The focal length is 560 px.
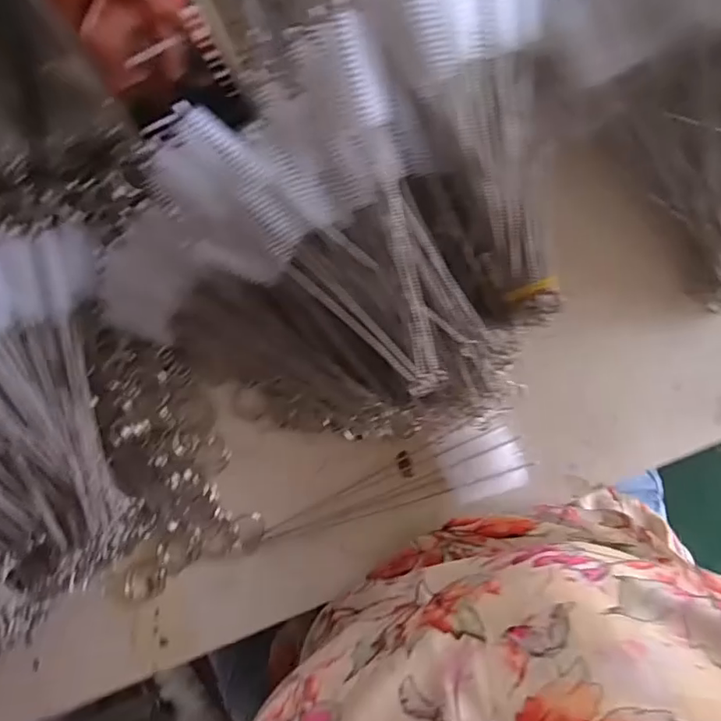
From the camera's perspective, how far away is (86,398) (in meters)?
0.372

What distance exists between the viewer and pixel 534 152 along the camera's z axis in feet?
1.130

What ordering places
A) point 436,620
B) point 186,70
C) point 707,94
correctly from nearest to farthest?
point 436,620 < point 707,94 < point 186,70

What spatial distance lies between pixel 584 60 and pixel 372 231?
162 millimetres

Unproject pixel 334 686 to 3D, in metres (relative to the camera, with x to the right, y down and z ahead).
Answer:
(-0.011, 0.146, 0.250)

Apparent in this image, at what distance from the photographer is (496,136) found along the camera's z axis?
300 mm

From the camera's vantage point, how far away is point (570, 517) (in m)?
0.343

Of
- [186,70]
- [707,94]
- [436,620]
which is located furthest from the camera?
[186,70]

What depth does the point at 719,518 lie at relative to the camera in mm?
1058

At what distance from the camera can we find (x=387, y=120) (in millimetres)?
285

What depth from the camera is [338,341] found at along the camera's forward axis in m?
0.346

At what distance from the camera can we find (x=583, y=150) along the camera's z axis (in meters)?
0.342

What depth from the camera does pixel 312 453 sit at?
0.387 meters

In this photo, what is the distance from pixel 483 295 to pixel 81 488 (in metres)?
0.277

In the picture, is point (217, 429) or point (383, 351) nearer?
point (383, 351)

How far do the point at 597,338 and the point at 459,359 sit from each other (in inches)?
4.51

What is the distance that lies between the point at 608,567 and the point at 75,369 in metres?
0.334

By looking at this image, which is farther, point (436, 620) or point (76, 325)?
point (76, 325)

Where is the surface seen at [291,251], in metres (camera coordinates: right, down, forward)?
(-0.038, -0.061, 0.316)

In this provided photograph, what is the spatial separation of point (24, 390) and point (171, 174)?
16.6cm

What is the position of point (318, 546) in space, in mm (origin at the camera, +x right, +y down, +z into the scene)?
(-28, 129, 390)

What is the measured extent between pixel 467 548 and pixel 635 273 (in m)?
0.210

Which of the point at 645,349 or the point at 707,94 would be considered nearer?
the point at 707,94
